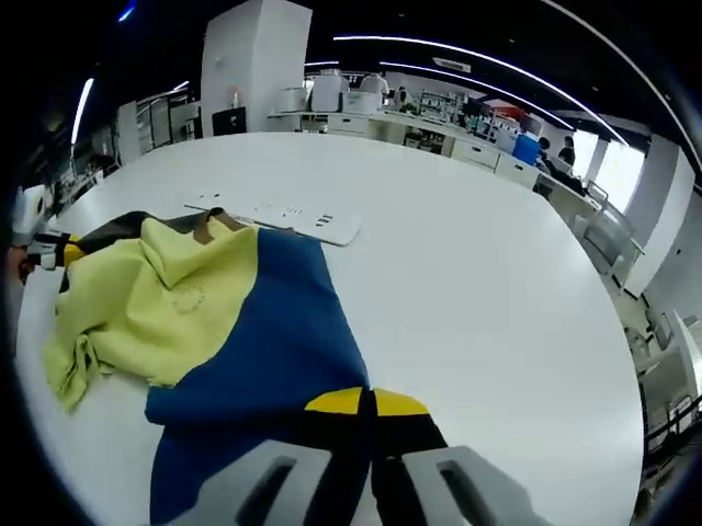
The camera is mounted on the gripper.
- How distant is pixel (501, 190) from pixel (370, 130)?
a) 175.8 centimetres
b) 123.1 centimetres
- a)
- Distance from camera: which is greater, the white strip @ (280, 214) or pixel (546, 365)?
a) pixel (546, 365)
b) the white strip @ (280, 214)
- b)
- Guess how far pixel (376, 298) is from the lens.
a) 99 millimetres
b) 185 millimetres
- b)
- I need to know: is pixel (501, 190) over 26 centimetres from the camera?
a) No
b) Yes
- b)
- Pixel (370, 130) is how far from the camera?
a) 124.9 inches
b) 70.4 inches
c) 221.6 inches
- b)
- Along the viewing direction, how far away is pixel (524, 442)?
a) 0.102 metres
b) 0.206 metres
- a)
